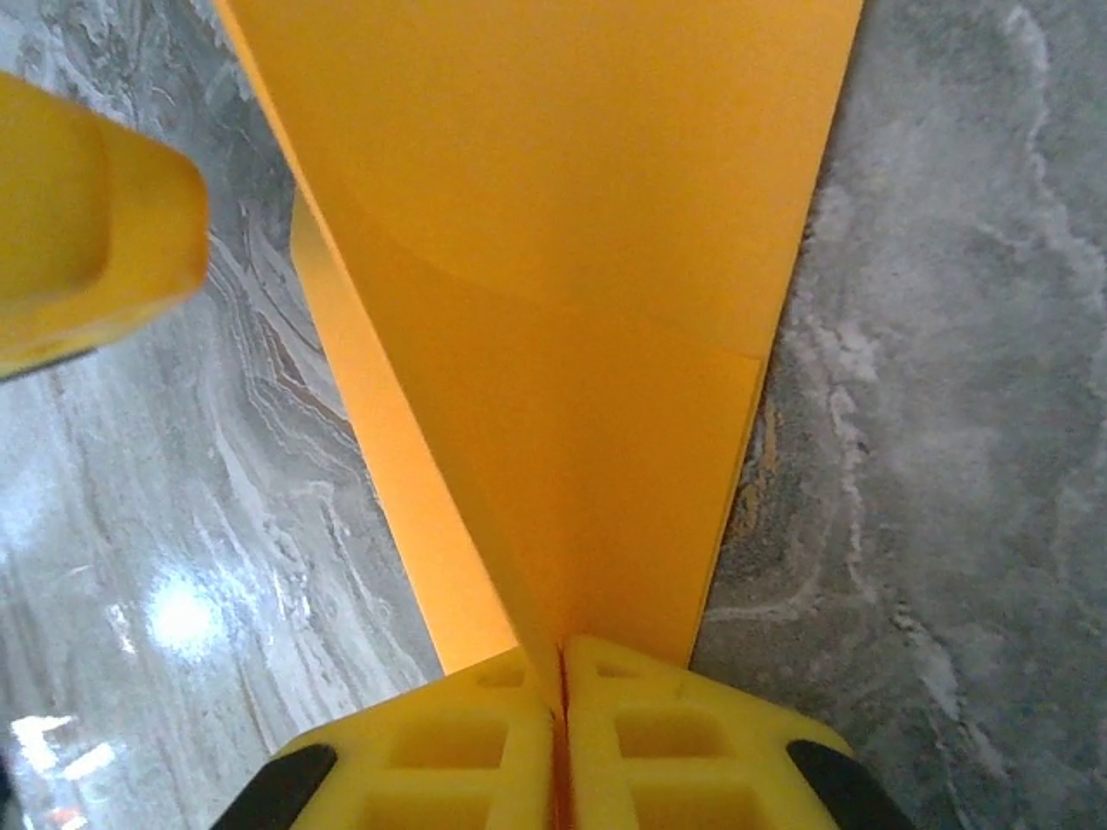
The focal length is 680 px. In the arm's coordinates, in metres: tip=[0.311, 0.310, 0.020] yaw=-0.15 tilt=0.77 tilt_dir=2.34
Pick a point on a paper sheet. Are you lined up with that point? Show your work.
Paper sheet: pixel (571, 260)
Spot straight below the gripper: (578, 663)
Error right in the picture ≈ 0.004 m
Error up in the picture ≈ 0.055 m
Picture right, in the arm's axes = (cos(yaw), sin(yaw)) = (cos(-0.15), sin(-0.15)) = (0.989, -0.149)
Picture up, in the arm's axes = (-sin(yaw), cos(yaw)) = (0.149, 0.989)
Move = error right × picture right + error up × picture up = 0.004 × (0.989, -0.149) + 0.055 × (0.149, 0.989) = (0.012, 0.054) m
New position = tip + move = (0.311, 0.310) + (0.012, 0.054) = (0.323, 0.364) m
Length of the move = √(0.012² + 0.054²) = 0.055 m
Lined up (within 0.02 m)? 0.055 ≥ 0.02, so no
